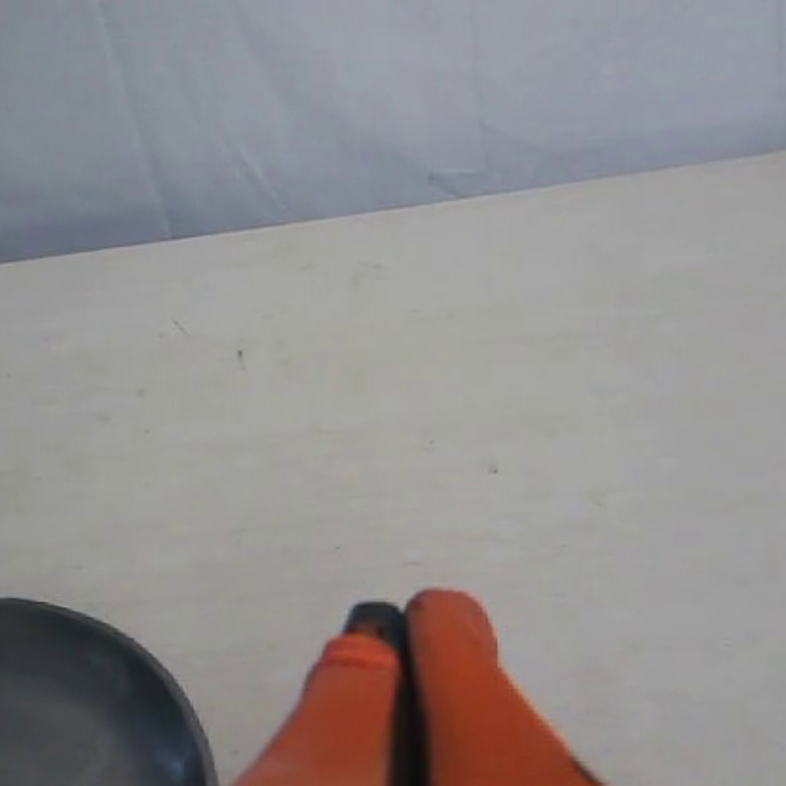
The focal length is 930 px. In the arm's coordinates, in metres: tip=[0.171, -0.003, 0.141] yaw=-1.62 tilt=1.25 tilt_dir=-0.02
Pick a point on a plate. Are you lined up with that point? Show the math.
Plate: pixel (76, 741)
Where the gripper would land if lowered vertically: below the picture
Offset right in the picture: about -0.126 m
Offset up in the picture: about 0.115 m
Picture right, in the arm's axes = (cos(yaw), sin(yaw)) = (cos(-1.62), sin(-1.62)) = (-0.049, -0.999)
Picture up, in the arm's axes = (-sin(yaw), cos(yaw)) = (0.999, -0.049)
Move = offset right * picture right + offset up * picture up = -0.126 * (-0.049, -0.999) + 0.115 * (0.999, -0.049) = (0.121, 0.120) m
New position = tip + move = (0.171, -0.003) + (0.121, 0.120) = (0.292, 0.117) m
Length of the move = sqrt(0.121^2 + 0.120^2) = 0.170 m
Lined up (within 0.02 m)? 0.170 >= 0.02, so no
